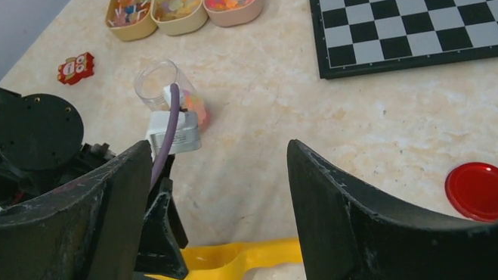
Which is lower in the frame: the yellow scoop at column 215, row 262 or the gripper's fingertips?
The yellow scoop at column 215, row 262.
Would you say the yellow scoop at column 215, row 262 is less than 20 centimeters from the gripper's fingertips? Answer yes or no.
No.
